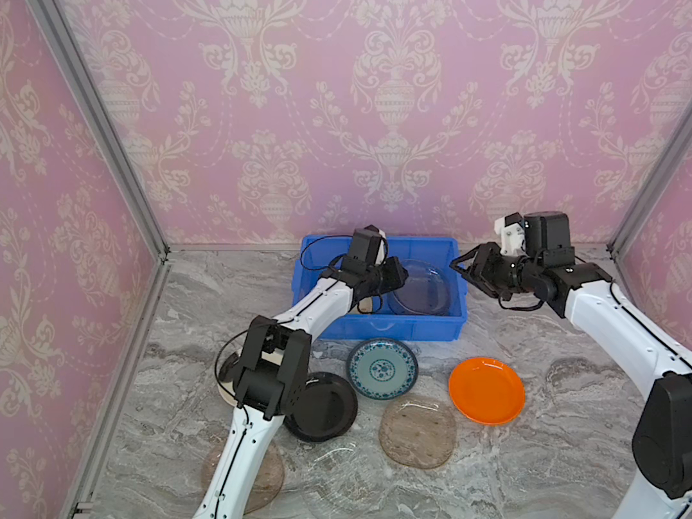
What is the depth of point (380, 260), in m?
0.951
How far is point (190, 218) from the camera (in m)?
1.213
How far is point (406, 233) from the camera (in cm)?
125.5
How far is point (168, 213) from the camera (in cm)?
119.9
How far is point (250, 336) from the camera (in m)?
0.693
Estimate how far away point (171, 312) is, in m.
1.112
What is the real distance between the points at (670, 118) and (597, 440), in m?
0.674
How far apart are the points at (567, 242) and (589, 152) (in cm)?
46.6
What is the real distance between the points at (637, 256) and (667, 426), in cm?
85.9
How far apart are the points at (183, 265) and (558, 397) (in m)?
0.930
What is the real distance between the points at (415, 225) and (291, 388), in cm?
66.7
